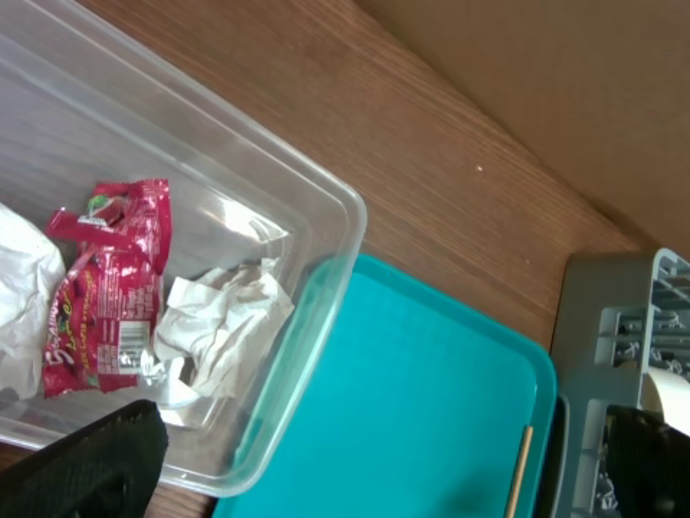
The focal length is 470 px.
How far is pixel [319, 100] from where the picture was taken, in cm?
40.9
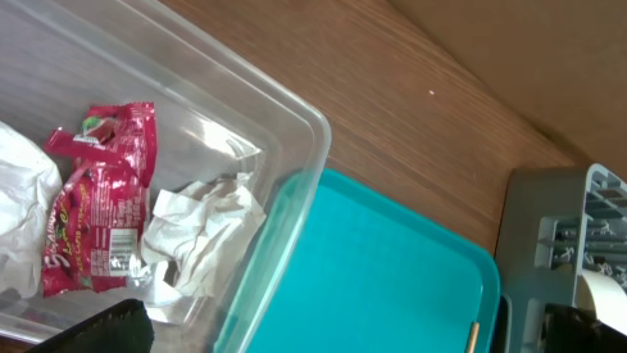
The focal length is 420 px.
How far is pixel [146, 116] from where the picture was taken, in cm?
30.8
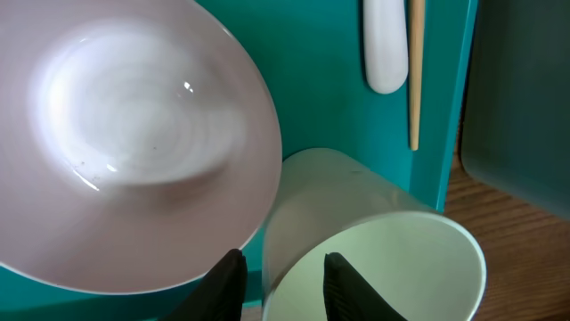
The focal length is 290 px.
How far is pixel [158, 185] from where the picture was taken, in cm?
15.1
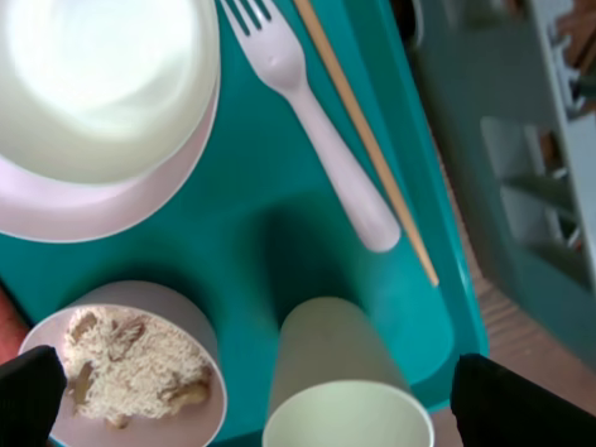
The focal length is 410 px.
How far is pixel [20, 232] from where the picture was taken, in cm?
20.9
